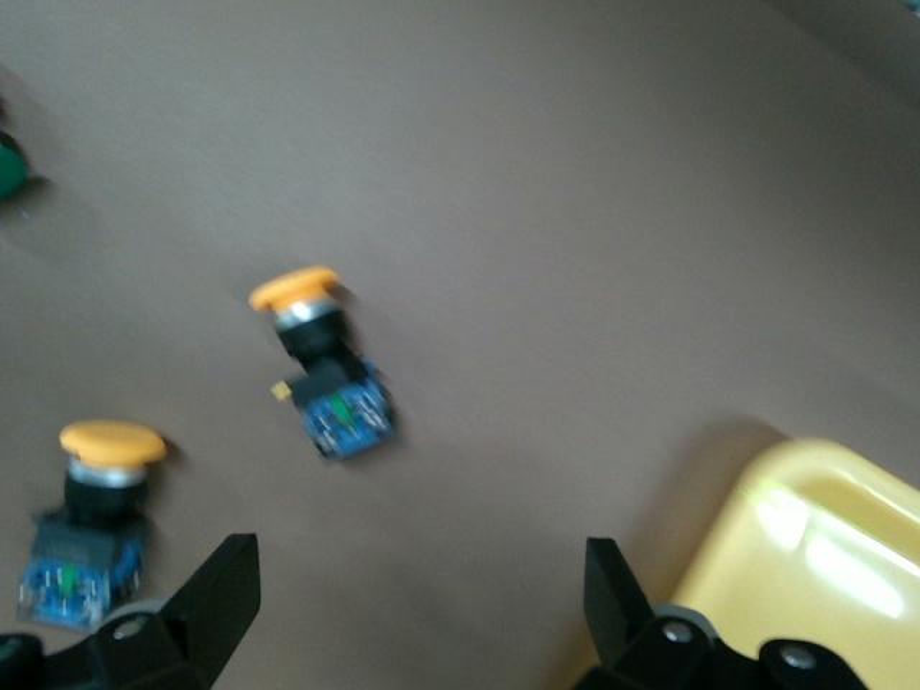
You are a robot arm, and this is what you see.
Q: Tell me whether the yellow-capped button near (104, 444) is left or right of the end effector.
A: Left!
Q: Is the yellow tray near (810, 554) to the gripper's left or to its right?
A: From what I can see, right.
Q: From the tips of the fingers, how far forward along the approach axis is the yellow tray near (810, 554)? Roughly is fine.
A: Approx. 4 inches.
Q: Tell me the along-axis distance from the gripper's tips to the yellow-capped button near (104, 444). Roughly is fine.
A: About 3 inches along the axis.
